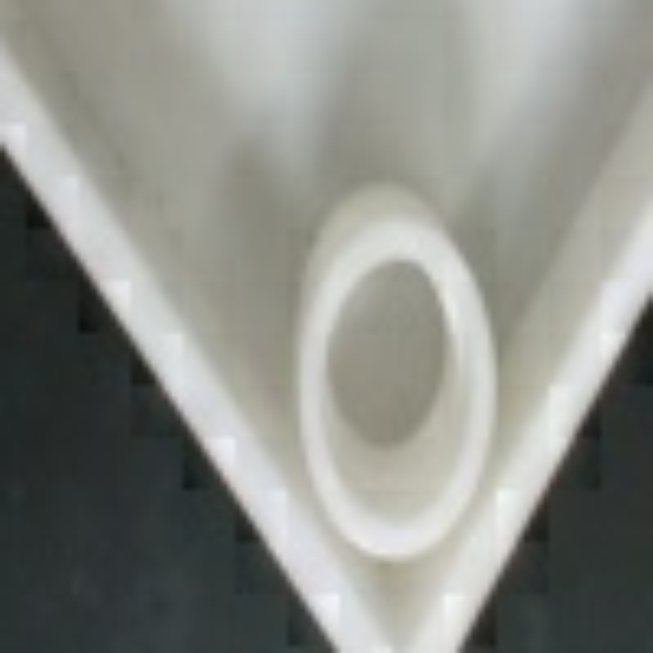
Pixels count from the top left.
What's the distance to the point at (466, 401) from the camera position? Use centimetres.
In this image, the depth of the point at (466, 401) is roughly 17.0 cm.
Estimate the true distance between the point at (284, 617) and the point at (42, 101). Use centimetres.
A straight line from the point at (284, 617) to the point at (42, 101) would be 7.6 cm long.
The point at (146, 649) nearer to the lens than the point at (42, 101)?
No
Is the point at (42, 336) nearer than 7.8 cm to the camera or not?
No
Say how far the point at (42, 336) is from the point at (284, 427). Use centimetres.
Going straight from the point at (42, 336) to the point at (284, 427) covers 4.7 cm.
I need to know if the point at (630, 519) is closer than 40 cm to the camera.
Yes
